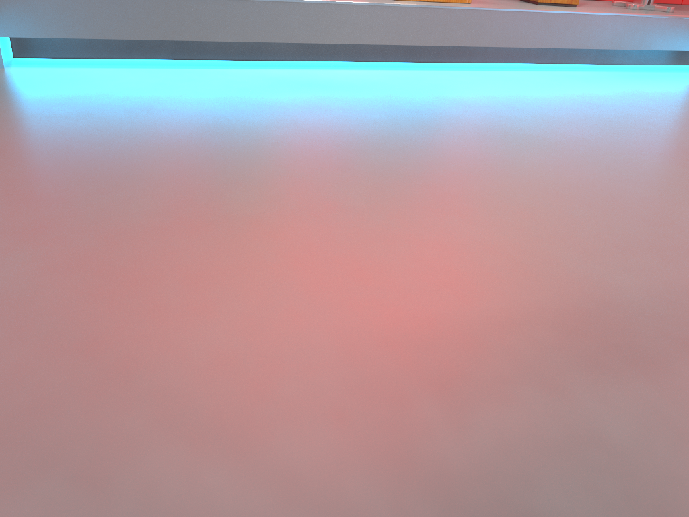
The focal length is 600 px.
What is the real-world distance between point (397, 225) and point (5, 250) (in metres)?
0.64

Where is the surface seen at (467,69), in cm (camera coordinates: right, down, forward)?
(53, -82, 259)

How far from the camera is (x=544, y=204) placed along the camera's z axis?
1219 mm

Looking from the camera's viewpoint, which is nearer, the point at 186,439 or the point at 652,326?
the point at 186,439

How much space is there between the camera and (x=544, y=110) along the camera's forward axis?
6.47 ft

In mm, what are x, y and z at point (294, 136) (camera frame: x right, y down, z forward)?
(-128, -310, 1525)

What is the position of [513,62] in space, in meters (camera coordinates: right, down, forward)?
(0.80, -0.92, 2.81)

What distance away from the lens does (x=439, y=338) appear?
0.77m

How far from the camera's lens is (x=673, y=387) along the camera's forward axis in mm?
714

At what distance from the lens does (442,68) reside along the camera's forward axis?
8.41ft

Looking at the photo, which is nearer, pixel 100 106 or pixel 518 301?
pixel 518 301

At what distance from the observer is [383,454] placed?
0.59 metres

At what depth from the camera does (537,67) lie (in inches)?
108

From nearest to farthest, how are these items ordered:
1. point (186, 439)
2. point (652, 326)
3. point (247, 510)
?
point (247, 510), point (186, 439), point (652, 326)

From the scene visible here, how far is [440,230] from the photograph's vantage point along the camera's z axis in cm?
107

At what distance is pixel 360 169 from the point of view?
1.33 m

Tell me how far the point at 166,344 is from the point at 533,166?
3.38ft

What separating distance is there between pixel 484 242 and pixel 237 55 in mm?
1726

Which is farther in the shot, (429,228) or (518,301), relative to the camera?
(429,228)

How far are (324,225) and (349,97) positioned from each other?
1.02 metres

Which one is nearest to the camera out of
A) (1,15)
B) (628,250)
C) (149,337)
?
(149,337)

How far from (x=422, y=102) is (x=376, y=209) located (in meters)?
0.94

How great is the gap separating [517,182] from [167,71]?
1400 mm
